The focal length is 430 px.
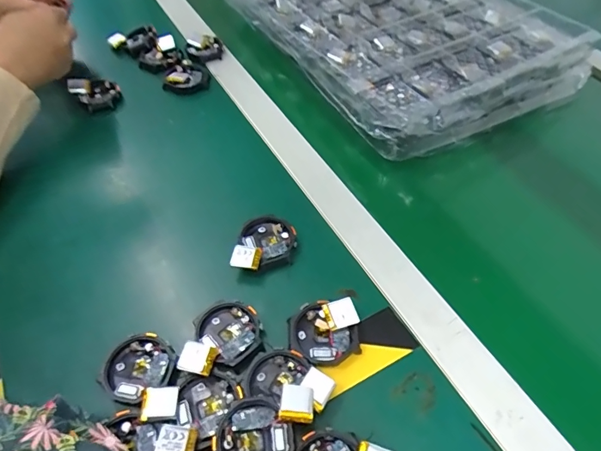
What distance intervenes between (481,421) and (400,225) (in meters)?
0.28

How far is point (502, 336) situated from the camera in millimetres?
588

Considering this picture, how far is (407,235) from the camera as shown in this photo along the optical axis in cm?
55.2

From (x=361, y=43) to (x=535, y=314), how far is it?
0.43 metres

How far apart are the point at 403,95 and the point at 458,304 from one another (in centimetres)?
30.0

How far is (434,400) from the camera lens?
30.4 centimetres

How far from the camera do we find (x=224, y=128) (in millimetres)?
639

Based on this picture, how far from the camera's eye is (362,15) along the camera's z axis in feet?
1.85

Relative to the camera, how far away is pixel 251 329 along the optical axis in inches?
12.94

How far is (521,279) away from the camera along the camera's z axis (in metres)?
0.59

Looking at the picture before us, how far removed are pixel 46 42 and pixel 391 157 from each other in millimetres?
404

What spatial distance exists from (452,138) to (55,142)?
468 millimetres

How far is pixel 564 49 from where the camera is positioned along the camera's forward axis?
19.12 inches

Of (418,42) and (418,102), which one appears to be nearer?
(418,102)

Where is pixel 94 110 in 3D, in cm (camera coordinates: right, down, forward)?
(-25.2, -14.1, 52.7)

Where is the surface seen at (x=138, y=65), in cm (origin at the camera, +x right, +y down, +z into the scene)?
(-22.2, -21.9, 58.9)

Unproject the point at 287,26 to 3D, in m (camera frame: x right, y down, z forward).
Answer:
(-0.016, -0.246, 0.531)

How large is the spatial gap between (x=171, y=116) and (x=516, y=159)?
1.553 feet

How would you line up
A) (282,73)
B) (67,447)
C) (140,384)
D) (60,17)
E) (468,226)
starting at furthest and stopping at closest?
(282,73)
(468,226)
(60,17)
(140,384)
(67,447)

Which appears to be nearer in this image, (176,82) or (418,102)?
(418,102)

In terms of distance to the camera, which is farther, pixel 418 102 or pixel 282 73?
pixel 282 73

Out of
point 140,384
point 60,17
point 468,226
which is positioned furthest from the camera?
point 468,226

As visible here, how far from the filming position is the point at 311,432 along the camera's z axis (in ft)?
0.92
